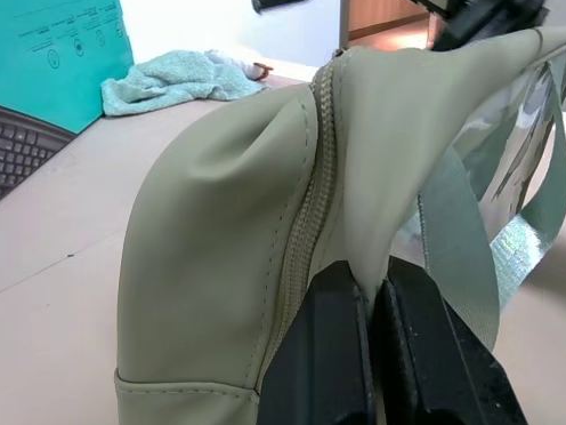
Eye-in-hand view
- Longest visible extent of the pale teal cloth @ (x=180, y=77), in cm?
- Looks like 18.8 cm.
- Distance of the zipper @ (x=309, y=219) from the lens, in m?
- That's 0.110 m.
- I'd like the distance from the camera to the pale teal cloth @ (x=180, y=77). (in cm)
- Maybe 58.4 cm.
